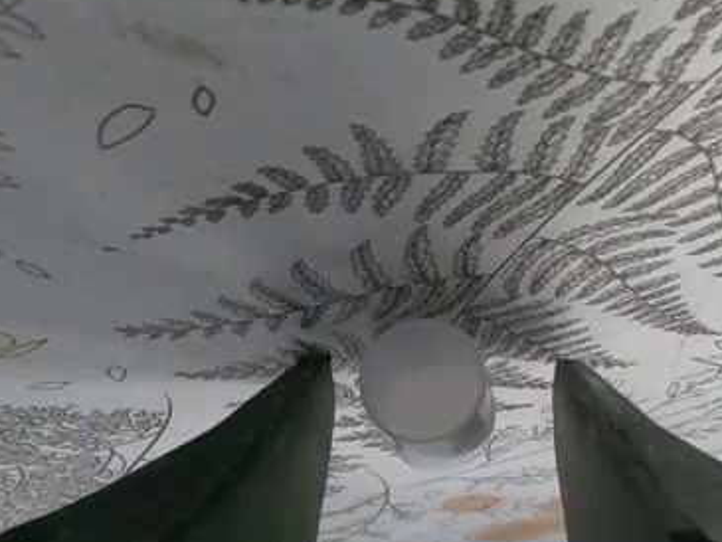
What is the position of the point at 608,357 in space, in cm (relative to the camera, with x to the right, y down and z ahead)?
(4.7, 1.6, 15.6)

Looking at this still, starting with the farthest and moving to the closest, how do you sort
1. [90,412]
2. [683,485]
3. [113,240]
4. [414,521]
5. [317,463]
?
[414,521] > [90,412] > [317,463] > [113,240] > [683,485]

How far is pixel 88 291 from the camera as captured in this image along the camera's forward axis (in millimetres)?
121

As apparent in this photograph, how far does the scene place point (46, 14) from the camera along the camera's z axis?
0.248 ft

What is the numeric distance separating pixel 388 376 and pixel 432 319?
11 millimetres

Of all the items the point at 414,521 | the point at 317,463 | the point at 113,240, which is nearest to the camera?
the point at 113,240

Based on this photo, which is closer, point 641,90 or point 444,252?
point 641,90

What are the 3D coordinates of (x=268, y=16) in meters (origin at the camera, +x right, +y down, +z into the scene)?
(-0.008, -0.023, 0.077)

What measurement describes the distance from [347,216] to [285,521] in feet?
0.13

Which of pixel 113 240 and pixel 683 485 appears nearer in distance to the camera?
pixel 683 485

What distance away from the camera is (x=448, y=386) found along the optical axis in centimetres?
12.8

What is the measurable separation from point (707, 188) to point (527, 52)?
39 millimetres

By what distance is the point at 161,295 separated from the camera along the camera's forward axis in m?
0.12

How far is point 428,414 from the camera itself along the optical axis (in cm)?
12.6

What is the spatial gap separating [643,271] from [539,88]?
1.95 inches

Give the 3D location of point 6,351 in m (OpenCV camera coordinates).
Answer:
(-0.054, 0.012, 0.136)

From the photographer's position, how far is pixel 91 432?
0.17 meters

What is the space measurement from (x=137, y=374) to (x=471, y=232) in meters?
0.07

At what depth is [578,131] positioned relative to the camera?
94mm

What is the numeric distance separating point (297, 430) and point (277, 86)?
2.11 inches

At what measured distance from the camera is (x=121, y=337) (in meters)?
0.14

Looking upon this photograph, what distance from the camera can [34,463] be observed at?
0.19 meters

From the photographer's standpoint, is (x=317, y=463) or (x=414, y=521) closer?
(x=317, y=463)
